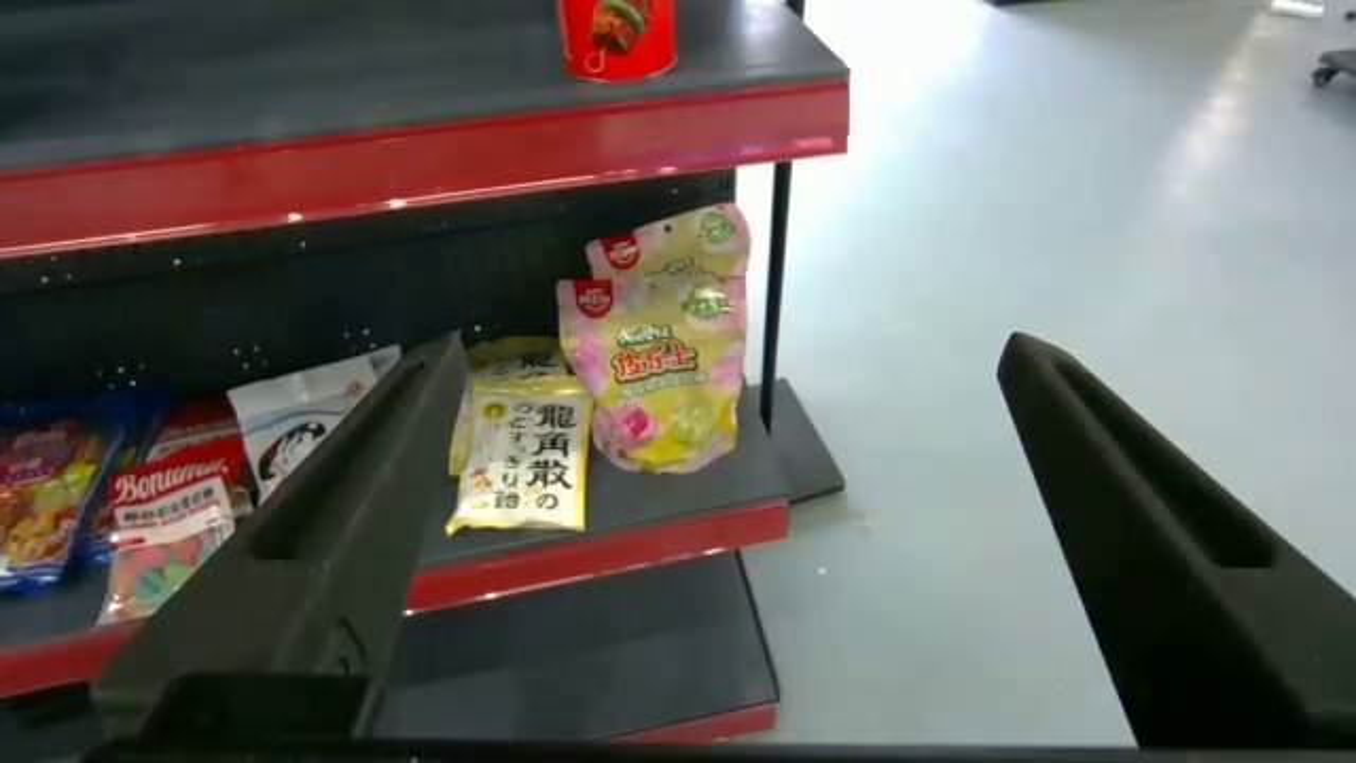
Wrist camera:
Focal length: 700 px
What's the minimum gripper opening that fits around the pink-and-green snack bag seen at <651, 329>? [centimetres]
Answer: 15.2cm
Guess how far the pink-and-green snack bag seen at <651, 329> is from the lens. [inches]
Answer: 24.6in
